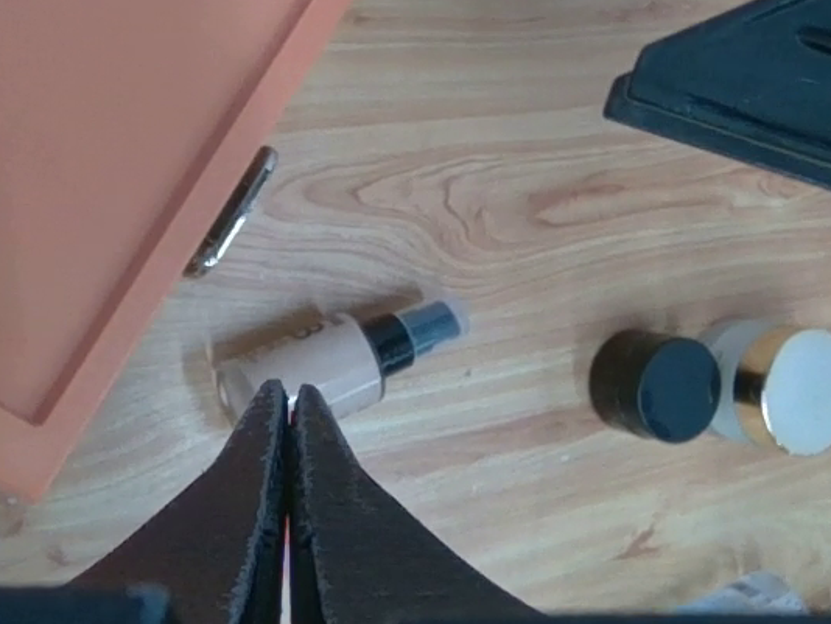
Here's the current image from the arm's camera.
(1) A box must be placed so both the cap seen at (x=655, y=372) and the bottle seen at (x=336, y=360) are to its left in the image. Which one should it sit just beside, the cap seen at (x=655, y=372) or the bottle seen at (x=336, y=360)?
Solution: the cap
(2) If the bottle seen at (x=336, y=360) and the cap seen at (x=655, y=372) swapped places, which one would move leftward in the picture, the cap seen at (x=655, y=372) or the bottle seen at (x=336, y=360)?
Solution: the cap
